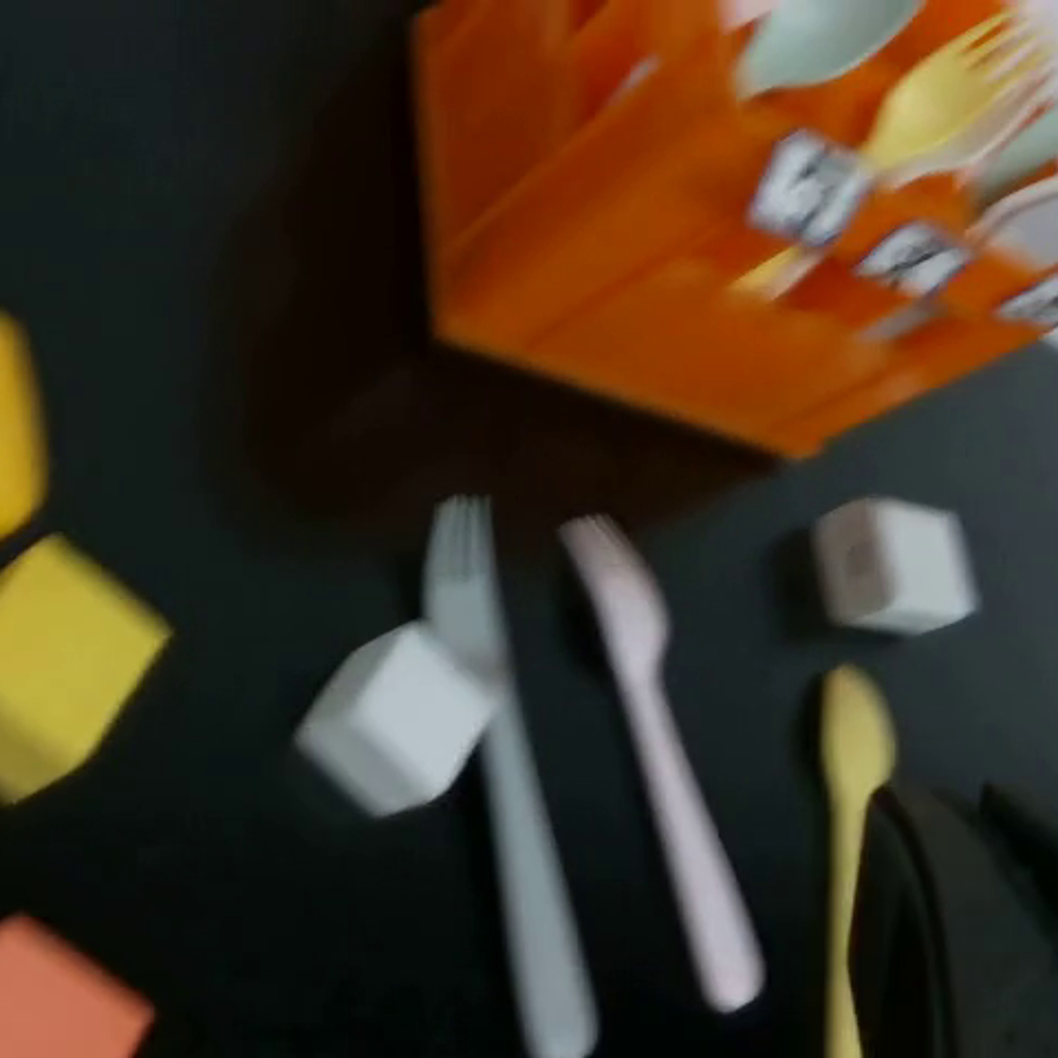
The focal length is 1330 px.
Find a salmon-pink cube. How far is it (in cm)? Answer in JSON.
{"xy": [16, 992], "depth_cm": 25.7}
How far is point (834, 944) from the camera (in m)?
0.475
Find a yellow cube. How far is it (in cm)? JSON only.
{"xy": [16, 695], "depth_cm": 27.8}
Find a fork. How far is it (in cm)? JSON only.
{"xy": [622, 589], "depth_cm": 46.1}
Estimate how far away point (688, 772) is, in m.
0.460
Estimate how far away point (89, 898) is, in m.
0.311
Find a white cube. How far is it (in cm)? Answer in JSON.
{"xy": [397, 721], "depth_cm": 35.2}
